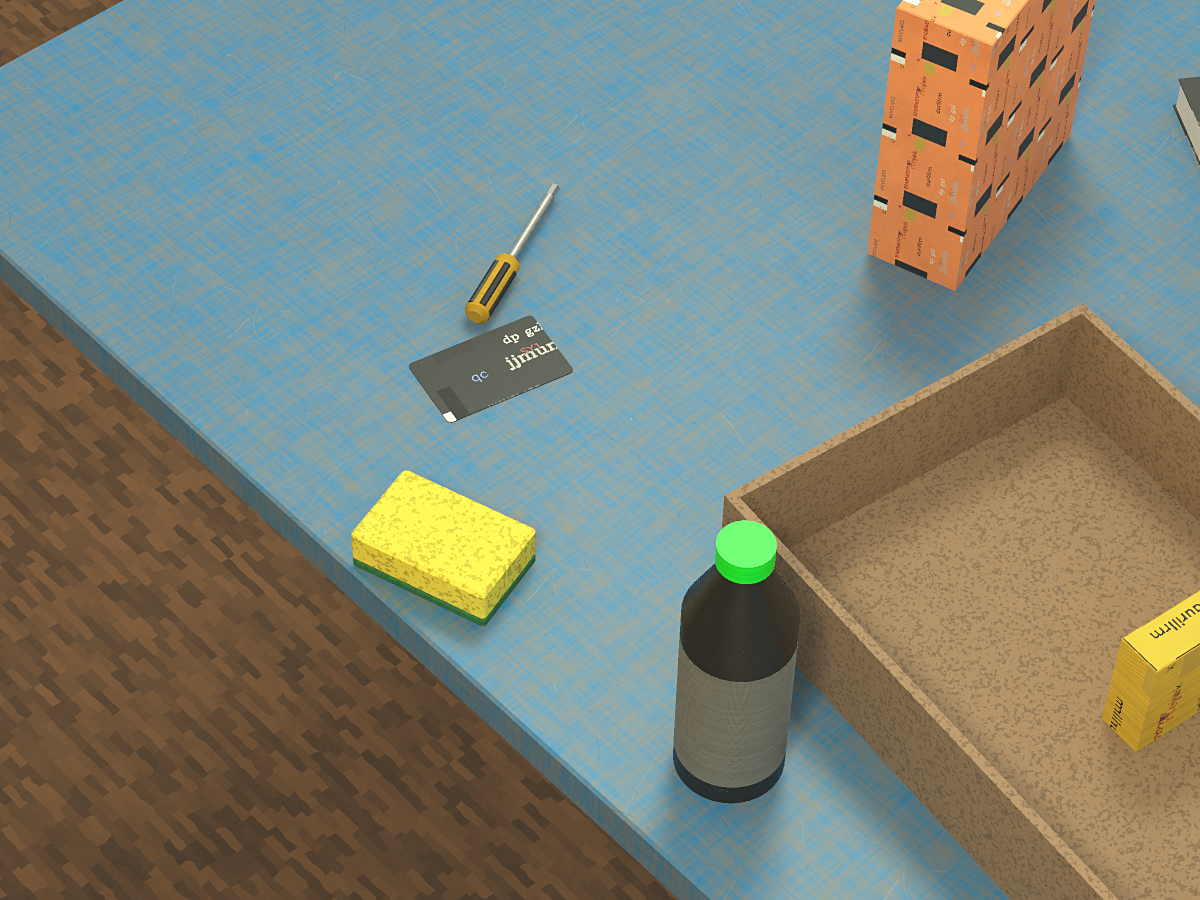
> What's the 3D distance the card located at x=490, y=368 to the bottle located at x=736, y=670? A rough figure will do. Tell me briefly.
Best guess: 0.4 m.
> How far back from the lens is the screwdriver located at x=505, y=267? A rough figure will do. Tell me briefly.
Estimated at 1.8 m.
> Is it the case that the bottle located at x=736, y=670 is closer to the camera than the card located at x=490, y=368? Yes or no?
yes
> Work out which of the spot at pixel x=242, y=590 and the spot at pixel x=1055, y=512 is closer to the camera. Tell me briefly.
The spot at pixel x=1055, y=512, I think.
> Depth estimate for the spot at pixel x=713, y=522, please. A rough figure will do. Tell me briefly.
1.7 m or so.
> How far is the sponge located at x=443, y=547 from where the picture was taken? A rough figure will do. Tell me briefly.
Roughly 1.6 m from the viewpoint.
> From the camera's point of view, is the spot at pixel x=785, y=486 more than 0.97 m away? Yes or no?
yes
